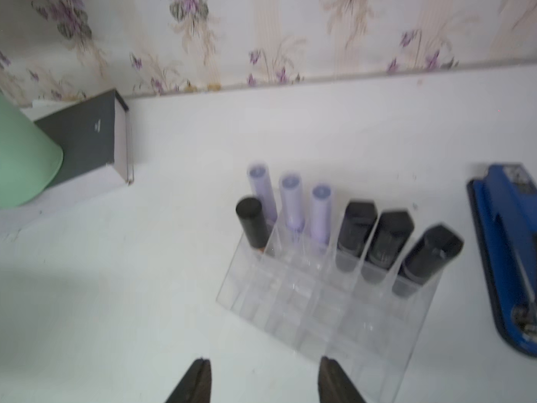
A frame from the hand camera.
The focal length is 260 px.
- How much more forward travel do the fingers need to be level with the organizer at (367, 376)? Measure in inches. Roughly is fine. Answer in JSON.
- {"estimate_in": 3}
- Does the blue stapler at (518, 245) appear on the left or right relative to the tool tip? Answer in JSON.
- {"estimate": "right"}
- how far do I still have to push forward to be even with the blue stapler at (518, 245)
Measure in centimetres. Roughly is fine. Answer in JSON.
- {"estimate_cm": 11}
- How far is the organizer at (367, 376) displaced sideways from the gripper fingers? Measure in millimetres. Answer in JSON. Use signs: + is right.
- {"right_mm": 86}
